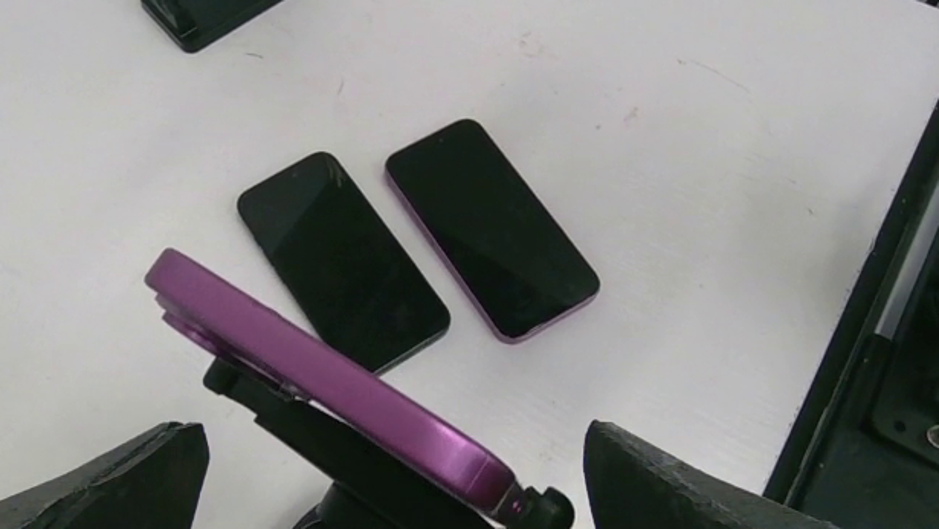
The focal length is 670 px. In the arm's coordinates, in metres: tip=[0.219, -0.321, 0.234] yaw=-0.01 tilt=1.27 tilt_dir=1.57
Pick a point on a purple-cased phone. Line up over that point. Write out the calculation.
Purple-cased phone: pixel (214, 312)
Going straight down, the gripper lands at: (389, 439)
Offset right in the picture ≈ -0.027 m
Offset up in the picture ≈ 0.007 m
Picture right, in the arm's axes = (cos(yaw), sin(yaw)) = (cos(-0.01), sin(-0.01)) = (1.000, -0.010)
Picture up, in the arm's axes = (-sin(yaw), cos(yaw)) = (0.010, 1.000)
Move = offset right × picture right + offset up × picture up = -0.027 × (1.000, -0.010) + 0.007 × (0.010, 1.000) = (-0.027, 0.007) m
Goal = tip + move = (0.219, -0.321) + (-0.027, 0.007) = (0.192, -0.314) m
Length of the move = √((-0.027)² + 0.007²) = 0.028 m
Lined up already (within 0.02 m)? 0.028 ≥ 0.02, so no
